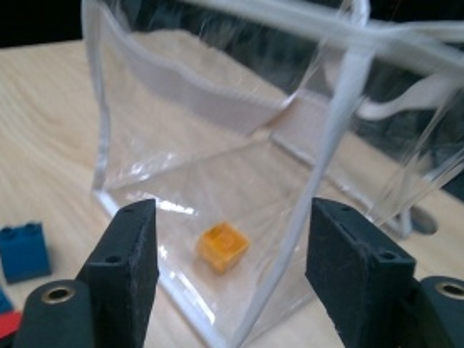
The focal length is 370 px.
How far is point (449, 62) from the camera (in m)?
0.152
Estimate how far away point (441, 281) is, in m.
0.067
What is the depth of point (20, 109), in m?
0.437
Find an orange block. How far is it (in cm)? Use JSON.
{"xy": [223, 245], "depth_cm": 29.8}
